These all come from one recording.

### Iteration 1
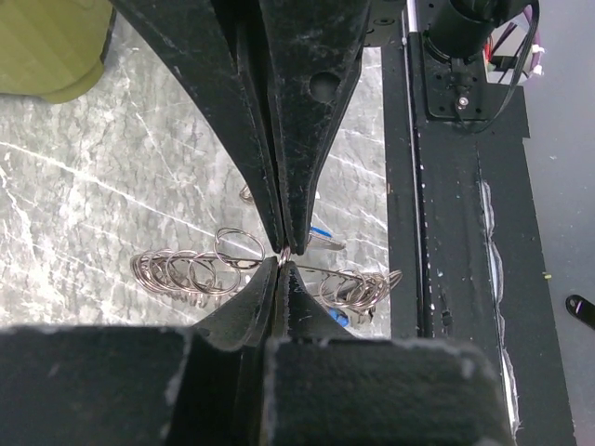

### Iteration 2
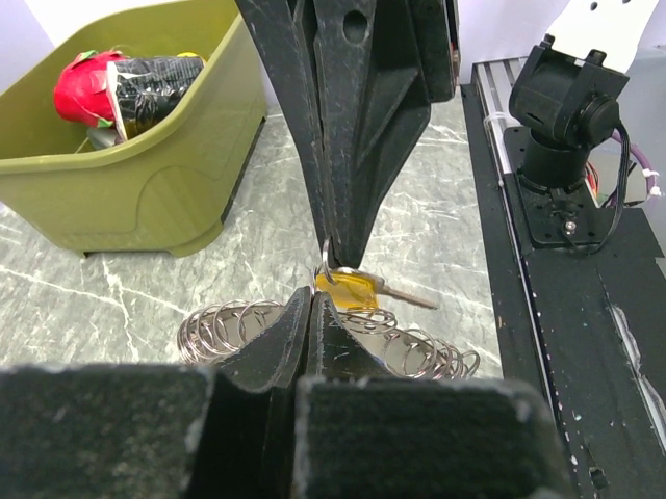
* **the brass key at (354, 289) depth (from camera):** 16.0 centimetres
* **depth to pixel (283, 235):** 48.8 centimetres
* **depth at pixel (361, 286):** 16.0 centimetres
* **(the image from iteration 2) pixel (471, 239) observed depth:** 43.5 centimetres
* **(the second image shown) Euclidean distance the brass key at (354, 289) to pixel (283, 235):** 33.6 centimetres
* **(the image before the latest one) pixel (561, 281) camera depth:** 34.9 centimetres
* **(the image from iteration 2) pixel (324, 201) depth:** 14.1 centimetres
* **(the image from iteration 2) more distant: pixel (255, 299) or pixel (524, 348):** pixel (255, 299)
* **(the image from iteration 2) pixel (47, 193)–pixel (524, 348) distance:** 47.9 centimetres
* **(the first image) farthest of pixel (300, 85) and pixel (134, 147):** pixel (134, 147)
